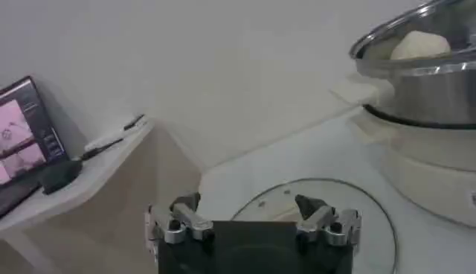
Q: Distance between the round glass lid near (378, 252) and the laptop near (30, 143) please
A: 0.824 metres.
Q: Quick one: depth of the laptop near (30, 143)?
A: 0.655 metres.
